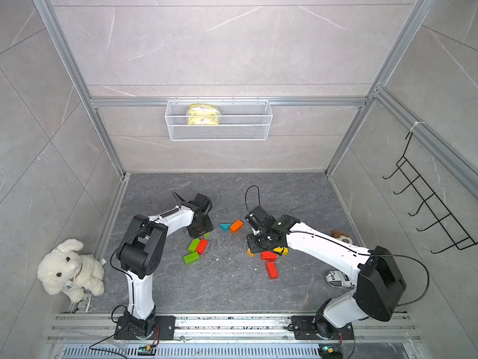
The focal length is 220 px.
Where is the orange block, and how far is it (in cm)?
(237, 226), 98.1 cm
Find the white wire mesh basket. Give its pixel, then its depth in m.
(236, 122), 0.901 m
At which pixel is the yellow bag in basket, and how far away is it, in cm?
(199, 114), 89.2 cm
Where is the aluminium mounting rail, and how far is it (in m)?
(66, 328), 0.764 m
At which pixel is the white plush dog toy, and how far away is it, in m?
(63, 269), 0.710 m
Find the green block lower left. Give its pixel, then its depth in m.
(189, 259), 0.888 m
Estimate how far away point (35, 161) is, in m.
0.680
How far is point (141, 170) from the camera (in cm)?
126.7
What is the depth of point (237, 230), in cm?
99.1
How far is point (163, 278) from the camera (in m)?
0.860
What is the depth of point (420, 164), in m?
0.729
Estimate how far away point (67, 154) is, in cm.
82.3
